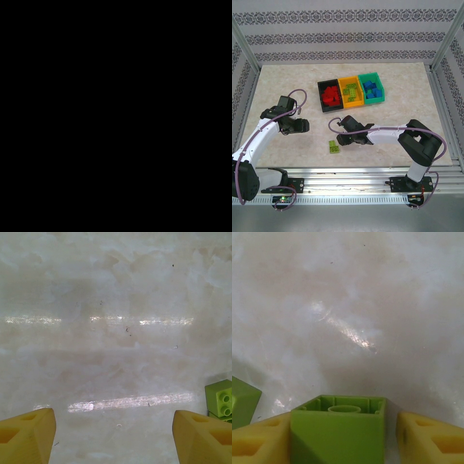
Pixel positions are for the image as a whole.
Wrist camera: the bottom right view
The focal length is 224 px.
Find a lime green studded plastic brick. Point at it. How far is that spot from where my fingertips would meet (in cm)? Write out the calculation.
Where the fingertips would meet: at (348, 423), depth ≈ 9.3 cm
Lime green studded plastic brick: at (339, 438), depth ≈ 6.9 cm
Ahead = object depth - fingertip depth = 6.9 - 9.3 = -2.4 cm
Right of the fingertips ≈ -0.3 cm
Down from the fingertips ≈ -0.4 cm
Distance = √(ahead² + right² + down²) = √((-2.4)² + (-0.3)² + (-0.4)²) = 2.5 cm
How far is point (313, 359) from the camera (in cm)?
10.8
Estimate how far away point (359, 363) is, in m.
0.104
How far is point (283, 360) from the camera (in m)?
0.112
